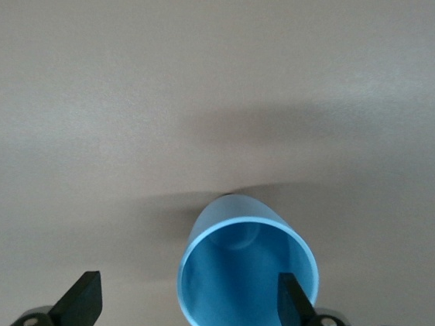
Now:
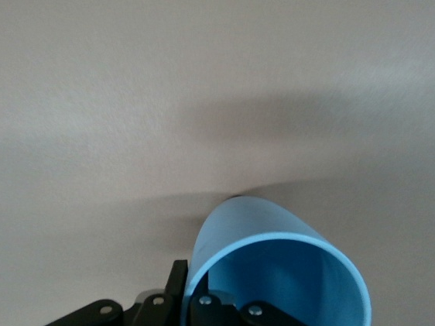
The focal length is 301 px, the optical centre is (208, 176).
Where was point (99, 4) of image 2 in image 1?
[112, 27]
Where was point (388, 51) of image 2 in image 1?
[355, 72]
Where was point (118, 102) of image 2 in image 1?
[126, 110]
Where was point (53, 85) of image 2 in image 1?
[70, 95]
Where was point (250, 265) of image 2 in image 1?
[237, 253]
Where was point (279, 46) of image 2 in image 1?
[263, 66]
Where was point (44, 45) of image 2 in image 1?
[64, 60]
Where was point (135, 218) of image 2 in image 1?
[139, 211]
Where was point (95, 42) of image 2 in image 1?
[108, 59]
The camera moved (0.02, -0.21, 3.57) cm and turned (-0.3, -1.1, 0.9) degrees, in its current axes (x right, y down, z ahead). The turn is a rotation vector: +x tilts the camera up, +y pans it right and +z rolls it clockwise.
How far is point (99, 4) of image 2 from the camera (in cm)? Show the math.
Same point in image 1: (112, 27)
Lens distortion: small
Corrected for the turn = (112, 27) rotated by (0.3, 1.1, -0.9) degrees = (116, 27)
Shift in y = 27 − 4 = 23 px
Pixels from centre = 27 − 176 = -149 px
Depth = (focal length × move down − pixels from centre × move ahead) ÷ shift = (301 × (-0.21) − (-149) × 3.57) ÷ 23 = (-63.21 − (-531.93)) ÷ 23 = 468.72 ÷ 23 = 20.4 cm
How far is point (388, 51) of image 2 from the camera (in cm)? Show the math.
Same point in image 1: (355, 72)
Lens distortion: small
Corrected for the turn = (355, 72) rotated by (0.3, 1.1, -0.9) degrees = (361, 67)
Shift in x = 361 − 388 = -27 px
Pixels from centre = 361 − 208 = 153 px
Depth = (focal length × move right − pixels from centre × move ahead) ÷ shift = (301 × 0.02 − 153 × 3.57) ÷ (-27) = (6.02 − 546.21) ÷ (-27) = -540.19 ÷ (-27) = 20.0 cm
